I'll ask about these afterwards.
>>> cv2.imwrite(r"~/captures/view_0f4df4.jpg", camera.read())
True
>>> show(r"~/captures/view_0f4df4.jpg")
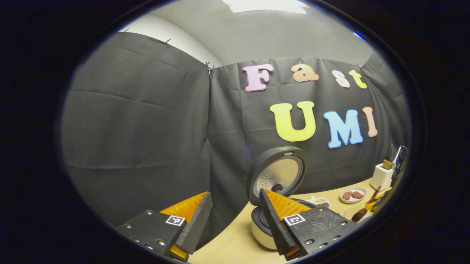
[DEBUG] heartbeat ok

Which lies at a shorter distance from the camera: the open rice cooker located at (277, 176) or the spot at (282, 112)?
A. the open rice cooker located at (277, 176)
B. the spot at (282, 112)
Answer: A
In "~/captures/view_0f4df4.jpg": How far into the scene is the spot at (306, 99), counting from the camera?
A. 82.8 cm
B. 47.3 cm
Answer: A
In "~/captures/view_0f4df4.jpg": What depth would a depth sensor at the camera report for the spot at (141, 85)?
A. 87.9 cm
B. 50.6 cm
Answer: B
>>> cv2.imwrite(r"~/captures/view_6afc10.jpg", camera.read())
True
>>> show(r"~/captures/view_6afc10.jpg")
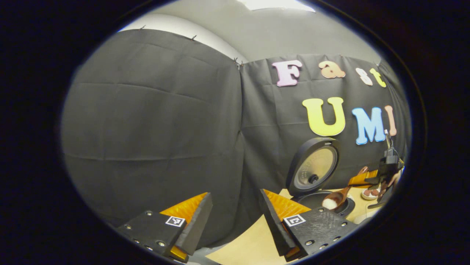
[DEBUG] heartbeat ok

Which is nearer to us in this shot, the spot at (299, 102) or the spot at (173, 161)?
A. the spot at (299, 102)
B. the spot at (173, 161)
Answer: B
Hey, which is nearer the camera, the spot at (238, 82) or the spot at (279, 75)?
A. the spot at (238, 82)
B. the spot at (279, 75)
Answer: B
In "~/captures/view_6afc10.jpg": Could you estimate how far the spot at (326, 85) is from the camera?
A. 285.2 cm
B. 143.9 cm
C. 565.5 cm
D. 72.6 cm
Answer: D
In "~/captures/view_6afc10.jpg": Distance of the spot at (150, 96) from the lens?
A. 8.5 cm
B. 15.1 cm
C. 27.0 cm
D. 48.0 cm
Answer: D
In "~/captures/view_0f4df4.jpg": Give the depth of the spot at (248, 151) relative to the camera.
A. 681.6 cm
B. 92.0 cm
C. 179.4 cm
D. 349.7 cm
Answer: B
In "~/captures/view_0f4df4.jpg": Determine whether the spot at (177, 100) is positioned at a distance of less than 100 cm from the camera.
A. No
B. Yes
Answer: B
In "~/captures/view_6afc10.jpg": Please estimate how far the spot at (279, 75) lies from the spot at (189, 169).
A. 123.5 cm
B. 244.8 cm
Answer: A
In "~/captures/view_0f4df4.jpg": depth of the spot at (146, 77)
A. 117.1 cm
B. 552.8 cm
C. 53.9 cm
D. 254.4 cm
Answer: C
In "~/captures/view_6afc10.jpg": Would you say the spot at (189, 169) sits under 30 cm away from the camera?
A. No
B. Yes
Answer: A
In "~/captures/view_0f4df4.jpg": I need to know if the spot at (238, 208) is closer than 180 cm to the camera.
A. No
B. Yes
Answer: B
